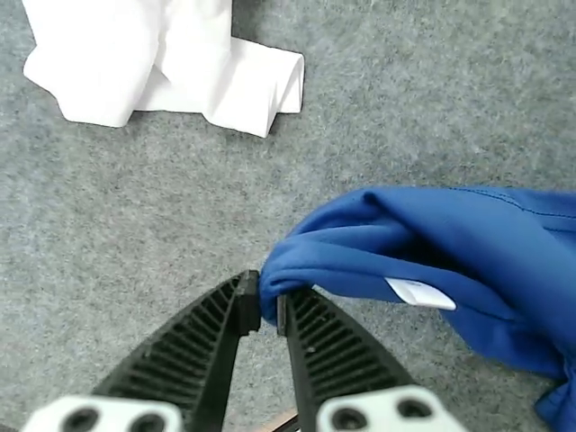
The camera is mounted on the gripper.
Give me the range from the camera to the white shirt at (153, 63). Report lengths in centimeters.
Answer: about 19.8 cm
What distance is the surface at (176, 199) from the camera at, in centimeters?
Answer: about 22.6 cm
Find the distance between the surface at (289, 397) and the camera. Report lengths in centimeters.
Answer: about 23.0 cm
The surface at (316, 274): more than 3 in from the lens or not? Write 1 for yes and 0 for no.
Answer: 1
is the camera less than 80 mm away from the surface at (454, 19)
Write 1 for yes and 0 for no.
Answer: 0
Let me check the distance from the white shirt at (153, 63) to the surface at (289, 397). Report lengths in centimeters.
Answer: about 19.0 cm
